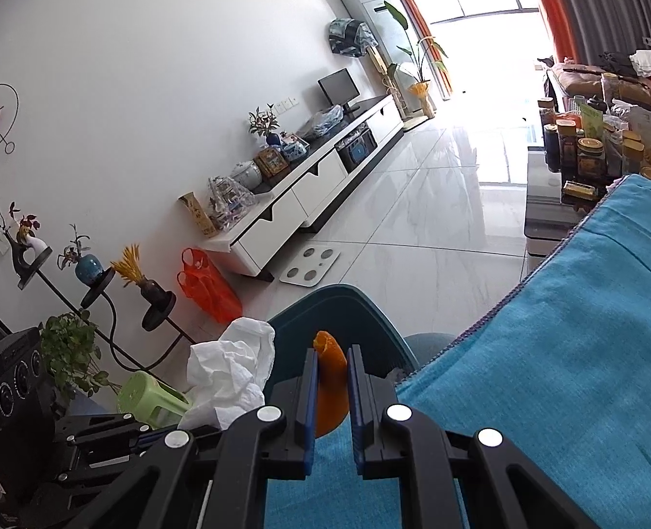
i need the depth for the spot at pixel x=492, y=74
(Unit: centimeters) Round it. Don't use digits.

Two hundred sixty-two centimetres.

Length of the straight line joining the spot at pixel x=290, y=301 and the spot at pixel x=431, y=231? (Unit: centimeters) Round it. Don't use digits.

Seventy-six centimetres.

camera-to-spot at pixel x=284, y=129 minus camera-to-spot at pixel x=431, y=231? (Unit: centimeters) Round it. Don't use digits.

Fifty-eight centimetres.

Which sits closer to the camera, the spot at pixel x=531, y=85 or the spot at pixel x=521, y=127, in this frame?

The spot at pixel x=521, y=127.

Where along the depth axis is the spot at pixel x=290, y=301, counting from the camera? (Unit: centimeters) Round it. Don't use digits.

One hundred forty-two centimetres.

Quick one: depth of the spot at pixel x=182, y=276? (Unit: centimeters) Round it. Don't use digits.

One hundred forty-three centimetres.

